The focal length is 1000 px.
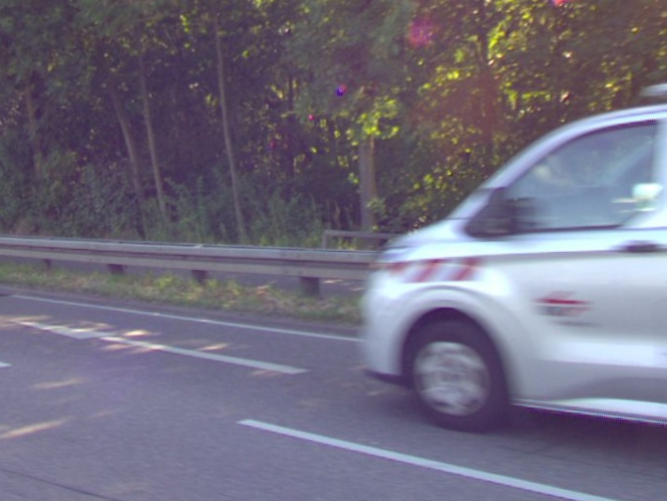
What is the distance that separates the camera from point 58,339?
10.1 m

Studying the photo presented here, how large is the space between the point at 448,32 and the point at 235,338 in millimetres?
7796

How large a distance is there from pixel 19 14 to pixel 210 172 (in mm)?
5775

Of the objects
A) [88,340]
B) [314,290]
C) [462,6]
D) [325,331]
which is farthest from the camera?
[462,6]

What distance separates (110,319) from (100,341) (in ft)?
6.39

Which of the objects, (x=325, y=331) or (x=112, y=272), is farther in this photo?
(x=112, y=272)

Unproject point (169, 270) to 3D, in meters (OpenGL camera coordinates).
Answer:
(-2.27, -0.27, -13.56)

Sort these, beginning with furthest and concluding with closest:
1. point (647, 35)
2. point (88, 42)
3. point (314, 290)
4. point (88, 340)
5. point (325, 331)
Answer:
point (88, 42) > point (647, 35) > point (314, 290) > point (325, 331) > point (88, 340)

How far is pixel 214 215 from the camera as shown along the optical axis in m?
18.5

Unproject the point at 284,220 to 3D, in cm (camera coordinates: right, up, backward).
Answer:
(-95, 53, -1829)

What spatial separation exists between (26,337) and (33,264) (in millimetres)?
6111

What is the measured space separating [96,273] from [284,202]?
4.48m

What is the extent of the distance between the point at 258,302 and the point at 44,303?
12.0 feet

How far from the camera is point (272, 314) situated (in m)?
11.5

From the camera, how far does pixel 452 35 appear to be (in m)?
15.8

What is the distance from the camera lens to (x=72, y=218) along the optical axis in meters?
22.2

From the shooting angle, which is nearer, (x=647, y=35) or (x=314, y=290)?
(x=314, y=290)

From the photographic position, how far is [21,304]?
13.6 metres

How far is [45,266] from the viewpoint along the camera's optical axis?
632 inches

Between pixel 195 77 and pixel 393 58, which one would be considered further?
pixel 195 77

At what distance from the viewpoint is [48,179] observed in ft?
72.0

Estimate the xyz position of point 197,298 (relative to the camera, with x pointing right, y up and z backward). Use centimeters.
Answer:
(-176, -59, -1263)

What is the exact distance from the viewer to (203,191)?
18652mm
